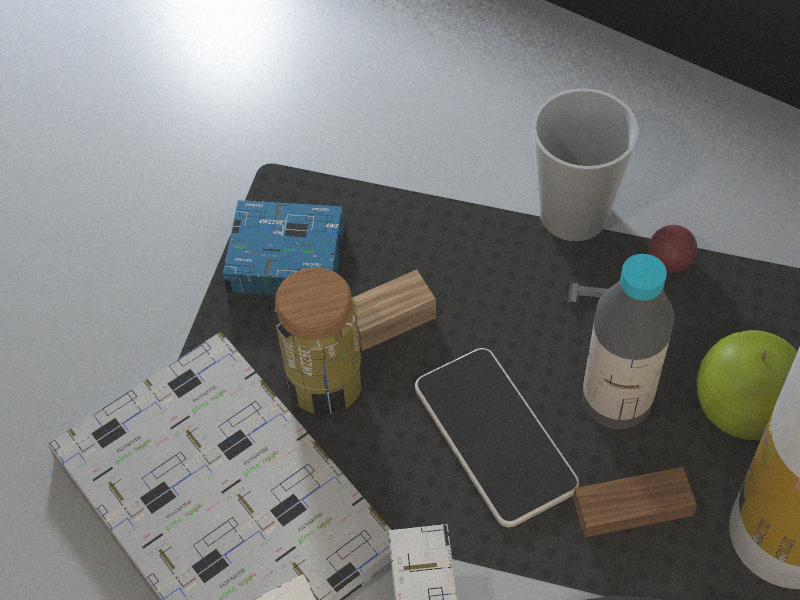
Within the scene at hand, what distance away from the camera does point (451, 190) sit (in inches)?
47.11

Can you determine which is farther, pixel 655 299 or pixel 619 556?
pixel 619 556

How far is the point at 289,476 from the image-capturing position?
102.2cm

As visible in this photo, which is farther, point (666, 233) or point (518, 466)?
point (666, 233)

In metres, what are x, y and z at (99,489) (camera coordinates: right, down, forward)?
(-0.224, 0.141, 1.020)

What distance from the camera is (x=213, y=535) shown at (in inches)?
39.27

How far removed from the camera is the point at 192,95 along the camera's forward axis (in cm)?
126.6

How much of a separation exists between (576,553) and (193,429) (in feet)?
0.996

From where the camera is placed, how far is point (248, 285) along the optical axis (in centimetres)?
113.0

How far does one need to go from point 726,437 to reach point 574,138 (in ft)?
0.915

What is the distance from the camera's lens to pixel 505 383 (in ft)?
3.537

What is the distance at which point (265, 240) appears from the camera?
1137 mm

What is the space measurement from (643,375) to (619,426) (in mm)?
76

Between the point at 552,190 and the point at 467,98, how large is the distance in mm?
187

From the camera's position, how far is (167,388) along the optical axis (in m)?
1.067

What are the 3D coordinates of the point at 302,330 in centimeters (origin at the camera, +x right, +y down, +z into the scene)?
(-6.9, 2.2, 97.2)

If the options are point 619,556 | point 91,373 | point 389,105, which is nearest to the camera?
point 619,556
